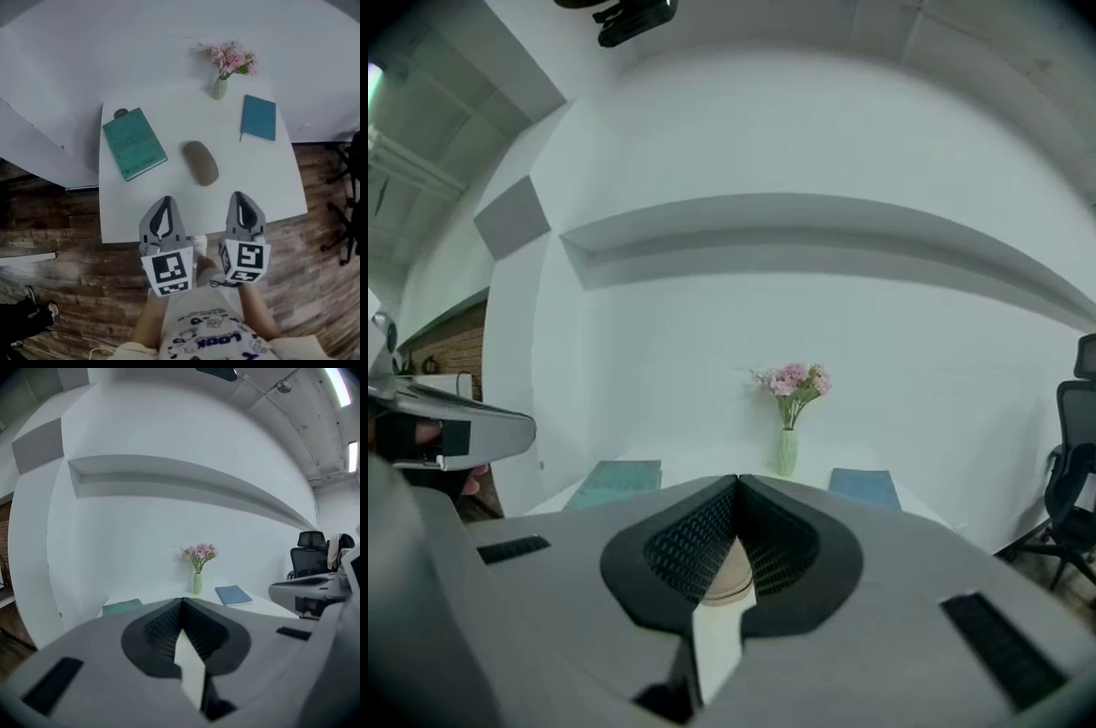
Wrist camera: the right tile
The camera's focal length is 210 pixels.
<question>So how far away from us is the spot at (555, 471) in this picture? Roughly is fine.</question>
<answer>0.52 m</answer>
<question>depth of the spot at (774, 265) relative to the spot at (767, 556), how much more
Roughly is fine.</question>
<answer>0.51 m</answer>
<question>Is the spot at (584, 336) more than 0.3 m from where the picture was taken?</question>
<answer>yes</answer>
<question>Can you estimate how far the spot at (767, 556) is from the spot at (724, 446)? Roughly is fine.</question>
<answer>0.55 m</answer>
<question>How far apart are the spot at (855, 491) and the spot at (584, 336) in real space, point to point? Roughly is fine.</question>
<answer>0.91 m</answer>
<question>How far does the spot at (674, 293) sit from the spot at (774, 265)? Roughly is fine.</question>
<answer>0.31 m</answer>
